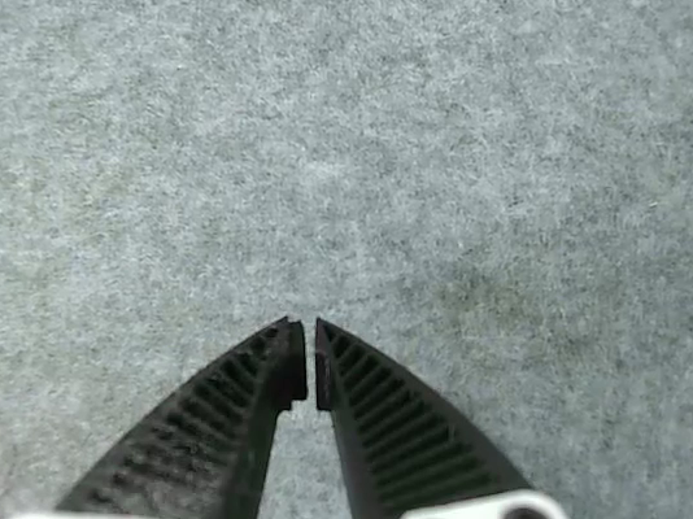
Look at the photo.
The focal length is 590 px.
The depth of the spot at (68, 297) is 0.182 metres.
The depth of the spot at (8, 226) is 0.190 metres.
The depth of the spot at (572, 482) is 0.152 metres.
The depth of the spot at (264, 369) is 0.115 metres.
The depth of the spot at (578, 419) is 0.155 metres.
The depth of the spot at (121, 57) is 0.196 metres.
